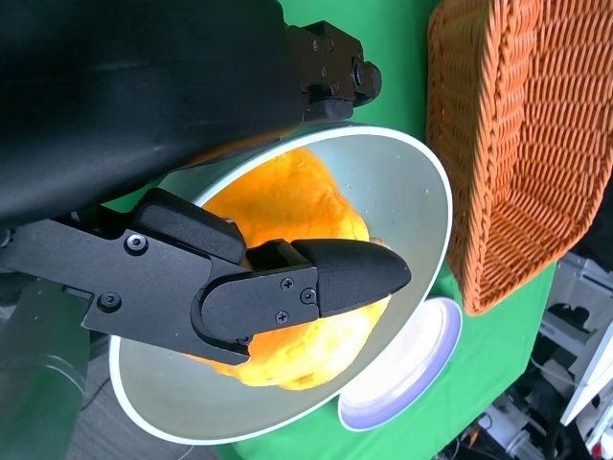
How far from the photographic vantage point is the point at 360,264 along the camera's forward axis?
13.3 cm

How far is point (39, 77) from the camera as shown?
60 millimetres

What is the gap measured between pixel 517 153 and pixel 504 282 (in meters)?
0.141

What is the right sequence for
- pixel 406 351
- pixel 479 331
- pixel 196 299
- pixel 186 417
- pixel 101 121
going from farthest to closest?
pixel 479 331 → pixel 406 351 → pixel 186 417 → pixel 196 299 → pixel 101 121

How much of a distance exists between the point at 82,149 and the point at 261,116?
41 millimetres

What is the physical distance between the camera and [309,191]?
7.05 inches

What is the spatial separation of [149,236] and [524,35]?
1.203ft

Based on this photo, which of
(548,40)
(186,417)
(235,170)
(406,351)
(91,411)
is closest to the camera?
(235,170)

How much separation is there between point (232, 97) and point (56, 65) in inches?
1.30

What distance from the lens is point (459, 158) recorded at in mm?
284

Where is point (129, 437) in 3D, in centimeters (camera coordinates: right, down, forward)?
(-53.5, 60.2, 107.9)

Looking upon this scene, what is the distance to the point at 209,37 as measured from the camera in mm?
79

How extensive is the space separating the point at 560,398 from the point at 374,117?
6.320 feet

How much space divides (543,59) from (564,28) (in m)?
0.028

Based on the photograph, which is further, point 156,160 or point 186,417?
point 186,417

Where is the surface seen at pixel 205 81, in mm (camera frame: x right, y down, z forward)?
(-22, -31, 78)

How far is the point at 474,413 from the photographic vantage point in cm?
78.7

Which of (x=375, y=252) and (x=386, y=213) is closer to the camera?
(x=375, y=252)

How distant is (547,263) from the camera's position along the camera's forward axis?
0.386m

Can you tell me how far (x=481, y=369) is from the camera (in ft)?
2.220

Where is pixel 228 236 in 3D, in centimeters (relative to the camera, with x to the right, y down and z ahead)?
(-2.5, 0.2, 11.1)

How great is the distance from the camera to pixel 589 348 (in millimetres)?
1109

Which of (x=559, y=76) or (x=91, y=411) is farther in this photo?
(x=91, y=411)
